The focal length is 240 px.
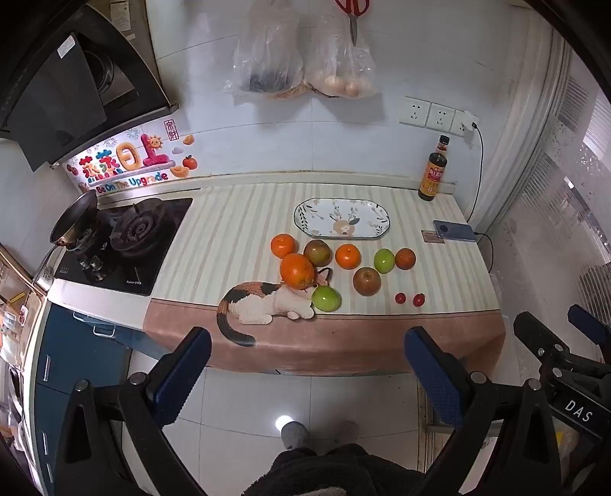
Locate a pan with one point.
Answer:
[75, 217]

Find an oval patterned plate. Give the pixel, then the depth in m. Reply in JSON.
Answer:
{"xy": [305, 219], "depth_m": 0.674}

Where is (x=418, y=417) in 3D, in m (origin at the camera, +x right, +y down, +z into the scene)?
(0.599, 0.855, 0.940)

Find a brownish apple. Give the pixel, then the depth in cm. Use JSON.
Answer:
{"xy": [366, 281], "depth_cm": 50.6}

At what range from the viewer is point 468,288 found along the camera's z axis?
535 millimetres

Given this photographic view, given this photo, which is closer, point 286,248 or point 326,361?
point 326,361

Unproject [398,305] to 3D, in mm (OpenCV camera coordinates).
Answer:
(216, 110, 520)

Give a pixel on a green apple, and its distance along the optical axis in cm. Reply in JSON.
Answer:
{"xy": [327, 299], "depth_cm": 49.2}

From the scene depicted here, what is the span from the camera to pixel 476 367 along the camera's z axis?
60.1cm

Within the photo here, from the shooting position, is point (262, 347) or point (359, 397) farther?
point (359, 397)

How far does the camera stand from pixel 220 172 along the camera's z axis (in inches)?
30.12

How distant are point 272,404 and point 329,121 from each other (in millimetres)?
1249

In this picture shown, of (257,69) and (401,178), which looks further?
(401,178)

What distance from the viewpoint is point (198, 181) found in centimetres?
77.9

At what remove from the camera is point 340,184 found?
0.781 meters

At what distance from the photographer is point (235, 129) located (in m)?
0.625

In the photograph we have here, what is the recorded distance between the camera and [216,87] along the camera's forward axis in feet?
1.639

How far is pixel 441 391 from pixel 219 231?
69.1cm

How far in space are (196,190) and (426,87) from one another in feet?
2.807

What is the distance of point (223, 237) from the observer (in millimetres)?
655

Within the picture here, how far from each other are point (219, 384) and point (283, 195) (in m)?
1.024

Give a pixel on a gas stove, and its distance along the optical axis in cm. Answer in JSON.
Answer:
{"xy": [126, 244], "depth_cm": 61.3}
